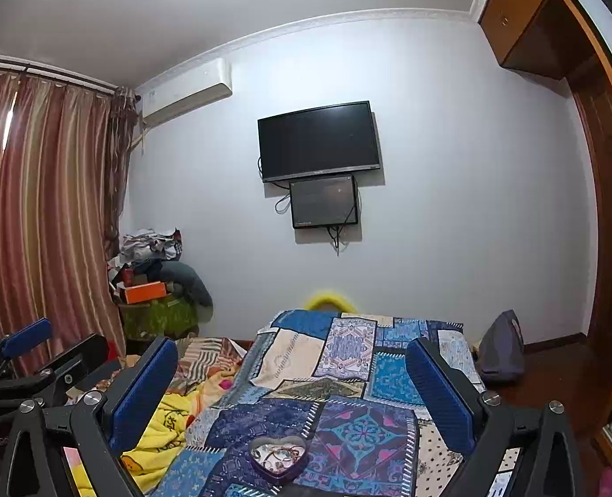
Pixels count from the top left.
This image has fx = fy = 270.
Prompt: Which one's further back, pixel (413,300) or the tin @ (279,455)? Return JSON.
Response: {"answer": "pixel (413,300)"}

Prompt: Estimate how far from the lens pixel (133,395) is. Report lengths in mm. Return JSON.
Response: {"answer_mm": 73}

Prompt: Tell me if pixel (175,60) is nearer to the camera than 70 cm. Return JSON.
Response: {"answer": false}

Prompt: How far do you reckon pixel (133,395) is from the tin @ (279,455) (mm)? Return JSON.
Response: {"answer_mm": 407}

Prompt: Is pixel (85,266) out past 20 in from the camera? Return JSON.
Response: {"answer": true}

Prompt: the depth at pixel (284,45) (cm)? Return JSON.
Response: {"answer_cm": 160.4}

